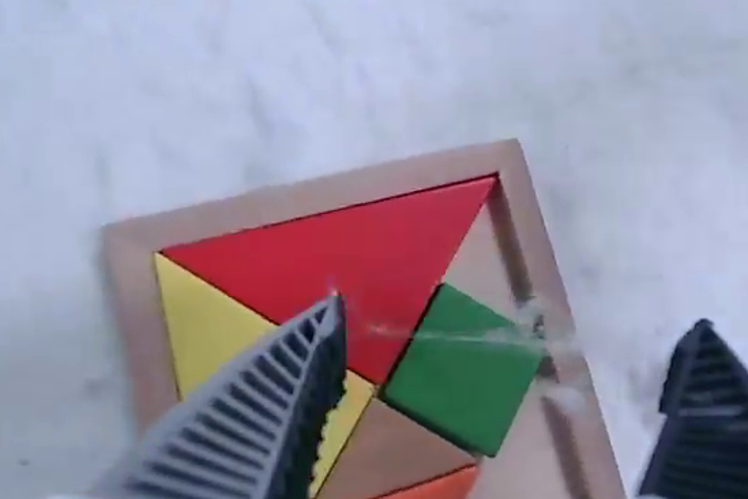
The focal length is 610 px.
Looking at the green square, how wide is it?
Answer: ~3.3 centimeters
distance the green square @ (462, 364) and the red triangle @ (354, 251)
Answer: ~4.1 centimeters
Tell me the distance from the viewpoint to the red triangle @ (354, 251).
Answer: ~16.3 centimeters
